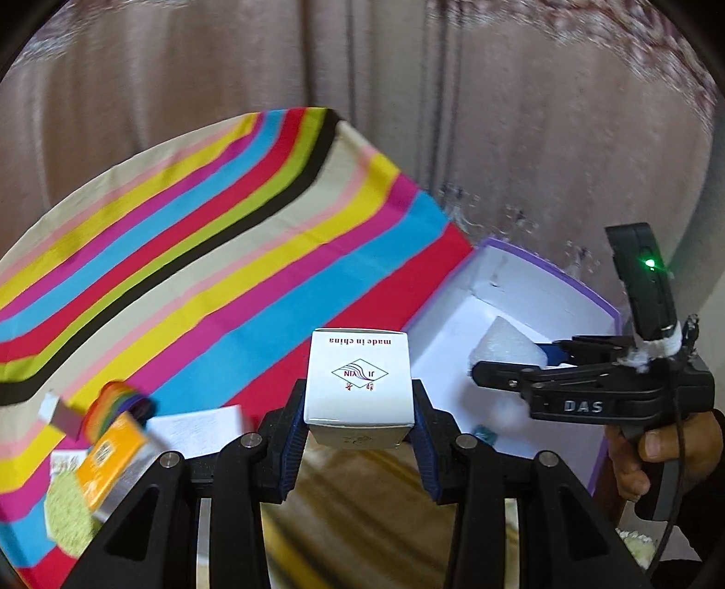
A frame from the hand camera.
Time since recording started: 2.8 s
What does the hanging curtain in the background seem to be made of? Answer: It seems to be made of fabric.
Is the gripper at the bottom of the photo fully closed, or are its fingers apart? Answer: Fingers apart, partly open
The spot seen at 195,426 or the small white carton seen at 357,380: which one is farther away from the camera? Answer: The spot seen at 195,426.
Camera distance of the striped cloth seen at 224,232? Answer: Its depth is about 0.414m.
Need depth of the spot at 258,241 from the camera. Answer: It's 0.391m away.
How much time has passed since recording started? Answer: 2.8 s
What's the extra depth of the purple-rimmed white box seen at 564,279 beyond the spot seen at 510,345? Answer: By about 0.146m.
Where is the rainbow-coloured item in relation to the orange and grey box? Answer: The rainbow-coloured item is next to the orange and grey box.
